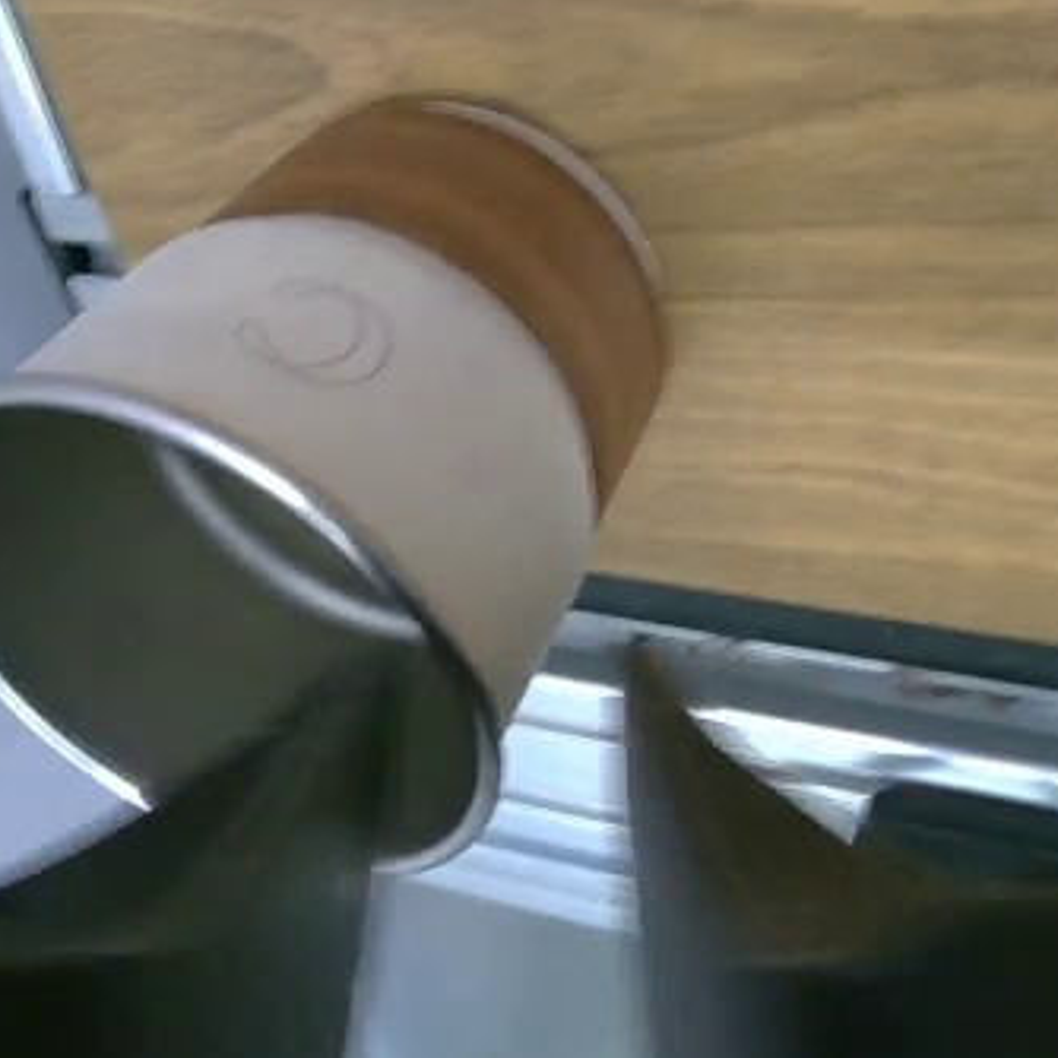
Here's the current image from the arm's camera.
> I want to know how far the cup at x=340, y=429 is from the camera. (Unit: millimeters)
I'd say 122 millimeters.
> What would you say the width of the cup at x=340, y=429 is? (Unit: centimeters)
Around 6.4 centimeters, I'd say.
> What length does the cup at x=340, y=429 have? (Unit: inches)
Estimated 4.1 inches.
